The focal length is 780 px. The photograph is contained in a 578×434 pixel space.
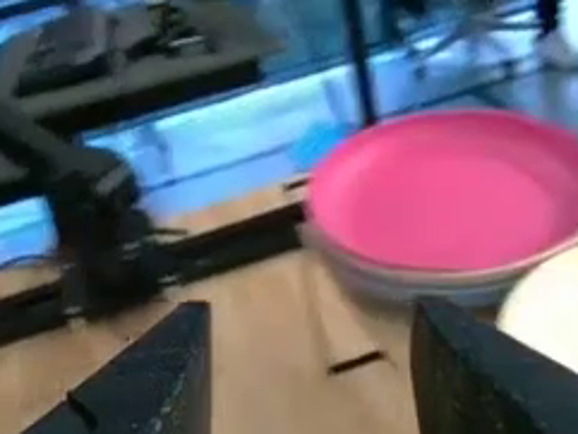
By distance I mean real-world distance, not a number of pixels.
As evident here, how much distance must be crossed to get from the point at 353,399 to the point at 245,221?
1.098 feet

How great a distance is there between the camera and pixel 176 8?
4.359 feet

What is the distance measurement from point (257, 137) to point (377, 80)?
758 mm

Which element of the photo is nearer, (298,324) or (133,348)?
(133,348)

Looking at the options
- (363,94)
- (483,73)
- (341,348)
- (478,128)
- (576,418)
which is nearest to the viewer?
(576,418)

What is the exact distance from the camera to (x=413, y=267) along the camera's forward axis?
0.462m

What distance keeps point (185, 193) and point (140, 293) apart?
6.868 ft

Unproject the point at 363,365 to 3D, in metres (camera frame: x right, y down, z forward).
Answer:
(0.064, 0.131, 0.694)

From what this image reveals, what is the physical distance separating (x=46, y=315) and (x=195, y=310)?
0.787 meters

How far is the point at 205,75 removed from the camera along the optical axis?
1127 millimetres

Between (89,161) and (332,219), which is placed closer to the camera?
(332,219)

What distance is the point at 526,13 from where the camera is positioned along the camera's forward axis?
3740mm

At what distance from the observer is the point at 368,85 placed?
9.469 feet

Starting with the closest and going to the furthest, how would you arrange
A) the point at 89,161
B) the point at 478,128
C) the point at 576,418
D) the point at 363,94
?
the point at 576,418 < the point at 478,128 < the point at 89,161 < the point at 363,94

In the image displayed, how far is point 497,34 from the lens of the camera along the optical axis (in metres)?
3.783

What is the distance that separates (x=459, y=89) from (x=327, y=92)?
58.3cm

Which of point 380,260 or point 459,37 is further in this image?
point 459,37

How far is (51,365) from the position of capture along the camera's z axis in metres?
0.777

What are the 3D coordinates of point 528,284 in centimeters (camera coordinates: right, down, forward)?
(13.0, 3.7, 43.4)

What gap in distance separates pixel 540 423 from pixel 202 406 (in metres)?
0.040

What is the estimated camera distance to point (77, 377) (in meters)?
0.753

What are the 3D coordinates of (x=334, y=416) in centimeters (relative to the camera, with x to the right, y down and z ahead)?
(3.6, 16.3, 64.5)

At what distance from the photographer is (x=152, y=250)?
0.872m
